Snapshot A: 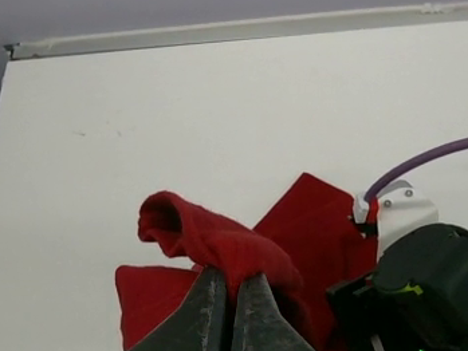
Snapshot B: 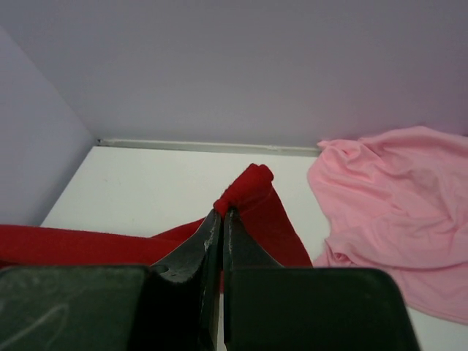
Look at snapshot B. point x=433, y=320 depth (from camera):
495mm
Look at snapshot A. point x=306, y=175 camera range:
613mm
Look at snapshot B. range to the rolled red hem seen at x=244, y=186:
139mm
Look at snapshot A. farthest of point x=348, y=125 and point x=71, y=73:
point x=71, y=73
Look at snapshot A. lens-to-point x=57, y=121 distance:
719mm
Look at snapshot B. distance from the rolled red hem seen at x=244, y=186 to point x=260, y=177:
10mm
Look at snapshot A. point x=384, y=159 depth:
614mm
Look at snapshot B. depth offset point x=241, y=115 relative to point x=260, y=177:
613mm
